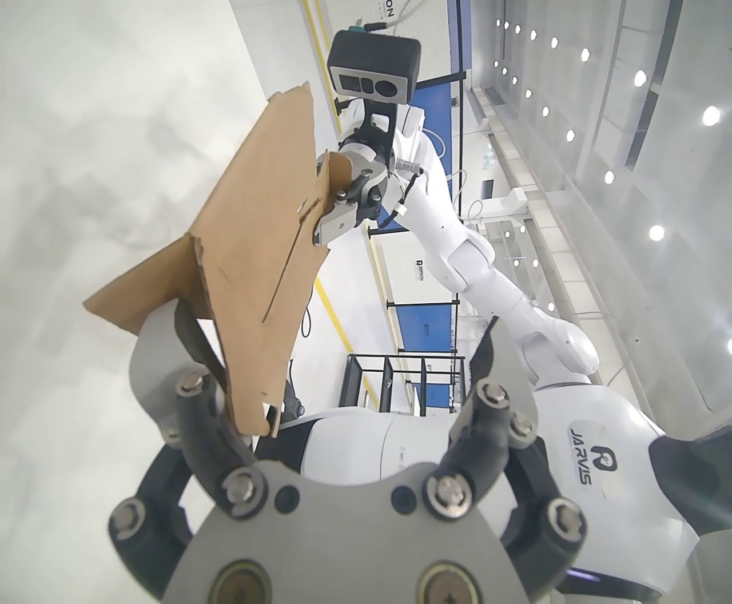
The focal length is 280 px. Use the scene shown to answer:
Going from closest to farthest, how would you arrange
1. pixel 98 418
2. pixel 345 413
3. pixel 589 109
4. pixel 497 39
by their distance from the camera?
pixel 98 418, pixel 345 413, pixel 589 109, pixel 497 39

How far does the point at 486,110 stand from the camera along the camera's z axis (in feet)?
19.137

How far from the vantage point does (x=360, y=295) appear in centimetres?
321.6

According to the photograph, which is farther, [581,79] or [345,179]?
[581,79]

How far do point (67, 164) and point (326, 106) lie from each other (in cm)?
274.4

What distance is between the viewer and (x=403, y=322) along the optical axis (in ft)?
13.994

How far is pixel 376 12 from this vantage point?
80.22 inches

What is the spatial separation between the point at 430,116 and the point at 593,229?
3.545 meters

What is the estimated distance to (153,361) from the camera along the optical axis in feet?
0.271

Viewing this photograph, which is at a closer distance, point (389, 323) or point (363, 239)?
point (363, 239)

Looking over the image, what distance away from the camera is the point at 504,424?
73 mm

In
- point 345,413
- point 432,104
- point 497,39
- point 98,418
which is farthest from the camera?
point 497,39

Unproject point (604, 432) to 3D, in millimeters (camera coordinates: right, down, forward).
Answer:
(354, 175, 357)

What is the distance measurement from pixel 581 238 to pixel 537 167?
180.5 centimetres

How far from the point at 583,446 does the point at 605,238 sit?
5.188 m

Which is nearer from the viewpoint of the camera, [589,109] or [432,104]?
[432,104]

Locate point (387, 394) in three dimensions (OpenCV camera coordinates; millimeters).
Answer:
(357, 833, 2601)

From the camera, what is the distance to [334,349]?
7.917 feet

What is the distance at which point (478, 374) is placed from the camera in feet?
0.311

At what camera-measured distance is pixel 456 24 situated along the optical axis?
197.8cm

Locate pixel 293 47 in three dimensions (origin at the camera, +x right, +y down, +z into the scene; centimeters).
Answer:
(-39.9, -182.0, 182.4)

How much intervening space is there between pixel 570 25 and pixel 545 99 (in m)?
1.148

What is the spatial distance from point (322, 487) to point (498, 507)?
46.2 centimetres
